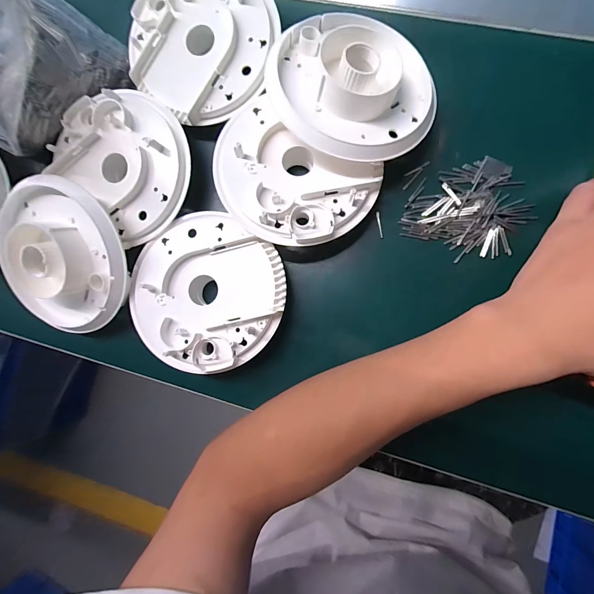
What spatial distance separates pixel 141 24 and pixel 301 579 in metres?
0.48

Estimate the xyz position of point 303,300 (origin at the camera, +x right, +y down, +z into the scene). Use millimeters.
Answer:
(5, 3, 272)

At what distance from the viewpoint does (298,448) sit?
0.21m

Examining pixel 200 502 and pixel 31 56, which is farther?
pixel 31 56

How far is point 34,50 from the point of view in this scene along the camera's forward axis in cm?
25.2

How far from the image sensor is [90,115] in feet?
0.87

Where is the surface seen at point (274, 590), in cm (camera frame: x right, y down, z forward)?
(-1.8, 24.2, 26.7)

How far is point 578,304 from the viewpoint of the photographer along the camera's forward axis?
165 millimetres

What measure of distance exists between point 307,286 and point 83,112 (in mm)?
233

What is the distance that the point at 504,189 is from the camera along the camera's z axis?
0.818 feet

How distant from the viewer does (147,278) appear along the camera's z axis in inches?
10.31

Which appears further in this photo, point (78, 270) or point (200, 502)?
point (78, 270)

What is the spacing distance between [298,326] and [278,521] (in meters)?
0.28

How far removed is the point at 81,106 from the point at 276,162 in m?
0.17

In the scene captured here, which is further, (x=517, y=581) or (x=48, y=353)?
(x=48, y=353)

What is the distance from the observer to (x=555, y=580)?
89.3 cm

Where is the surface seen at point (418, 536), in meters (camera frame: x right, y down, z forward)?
(0.134, 0.264, 0.358)

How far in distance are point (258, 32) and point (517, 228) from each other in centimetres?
25.1

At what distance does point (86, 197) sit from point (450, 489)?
1.593 feet

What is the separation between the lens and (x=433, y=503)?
14.86 inches

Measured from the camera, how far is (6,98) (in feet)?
0.83

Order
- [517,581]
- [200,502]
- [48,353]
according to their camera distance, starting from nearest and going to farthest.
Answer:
[200,502]
[517,581]
[48,353]

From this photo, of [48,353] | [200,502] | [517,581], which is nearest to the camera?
[200,502]
